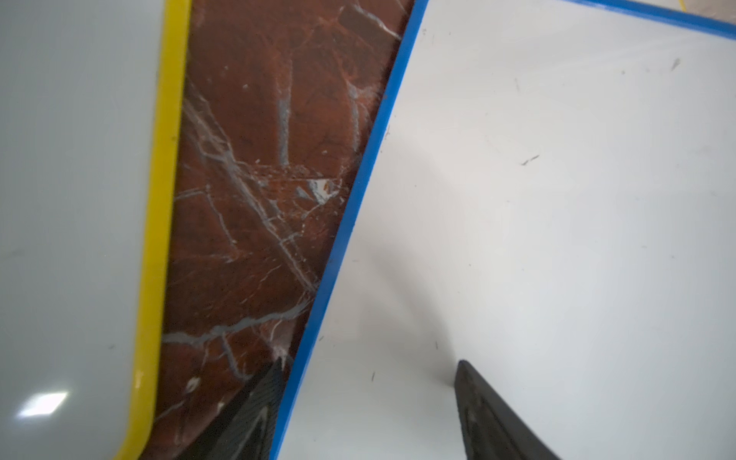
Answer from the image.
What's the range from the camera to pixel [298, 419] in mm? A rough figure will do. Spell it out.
one hundred two millimetres
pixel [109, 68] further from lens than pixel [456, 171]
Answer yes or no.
no
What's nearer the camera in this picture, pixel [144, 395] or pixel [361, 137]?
pixel [144, 395]
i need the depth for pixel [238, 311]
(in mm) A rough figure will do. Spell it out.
ninety-four millimetres
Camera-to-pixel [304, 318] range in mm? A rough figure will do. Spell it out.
one hundred six millimetres
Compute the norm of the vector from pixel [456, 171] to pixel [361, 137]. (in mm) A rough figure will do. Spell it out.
forty-three millimetres
